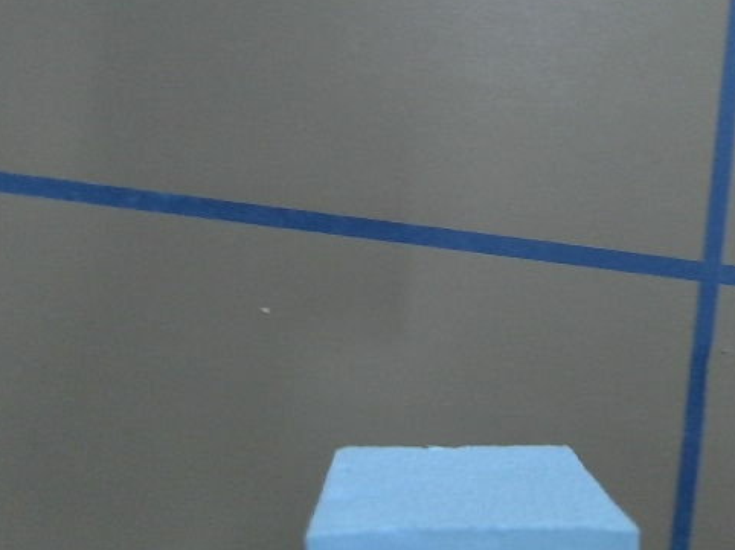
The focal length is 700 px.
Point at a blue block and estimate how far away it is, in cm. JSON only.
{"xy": [401, 511], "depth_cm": 13.7}
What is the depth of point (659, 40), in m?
0.361
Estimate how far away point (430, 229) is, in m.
0.344
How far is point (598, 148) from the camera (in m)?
0.354
